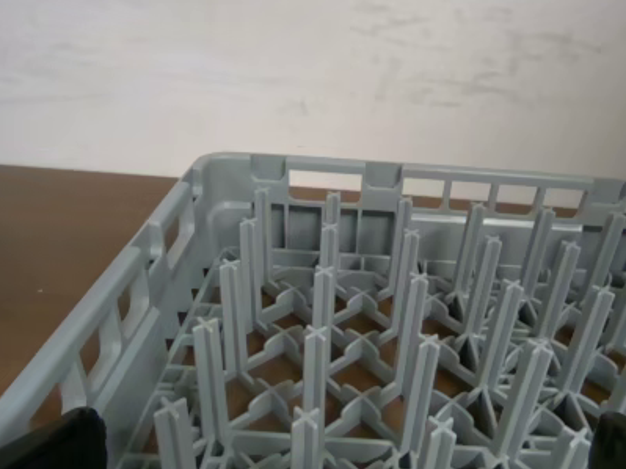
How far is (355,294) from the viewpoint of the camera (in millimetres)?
397

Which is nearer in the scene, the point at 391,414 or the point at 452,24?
the point at 391,414

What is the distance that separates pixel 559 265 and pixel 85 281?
37.6 cm

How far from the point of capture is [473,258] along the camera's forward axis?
1.340 ft

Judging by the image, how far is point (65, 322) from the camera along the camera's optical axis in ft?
0.751

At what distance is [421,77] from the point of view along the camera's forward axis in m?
0.569

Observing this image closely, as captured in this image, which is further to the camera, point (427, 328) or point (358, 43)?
point (358, 43)

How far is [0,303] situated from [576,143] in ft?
1.993

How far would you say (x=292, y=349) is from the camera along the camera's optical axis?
1.115ft

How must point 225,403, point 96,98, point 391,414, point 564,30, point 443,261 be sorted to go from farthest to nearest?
point 96,98, point 564,30, point 443,261, point 391,414, point 225,403

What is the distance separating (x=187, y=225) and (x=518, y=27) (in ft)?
1.348

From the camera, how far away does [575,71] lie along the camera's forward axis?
1.815 ft

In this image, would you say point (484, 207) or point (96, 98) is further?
point (96, 98)

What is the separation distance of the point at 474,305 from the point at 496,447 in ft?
0.375

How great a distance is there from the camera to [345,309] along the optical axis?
382mm

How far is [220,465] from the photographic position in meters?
0.258

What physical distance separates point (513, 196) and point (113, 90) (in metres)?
0.475

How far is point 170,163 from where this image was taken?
0.641 meters

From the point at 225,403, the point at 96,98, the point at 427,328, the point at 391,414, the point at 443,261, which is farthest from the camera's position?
the point at 96,98

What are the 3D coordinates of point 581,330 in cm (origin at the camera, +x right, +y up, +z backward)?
(16.5, -5.9, -30.1)

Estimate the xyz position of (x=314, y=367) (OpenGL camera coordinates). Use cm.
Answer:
(0.1, -6.6, -25.1)

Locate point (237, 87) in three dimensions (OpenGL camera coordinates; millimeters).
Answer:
(-84, 167, -589)

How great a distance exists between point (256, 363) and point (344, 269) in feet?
0.457
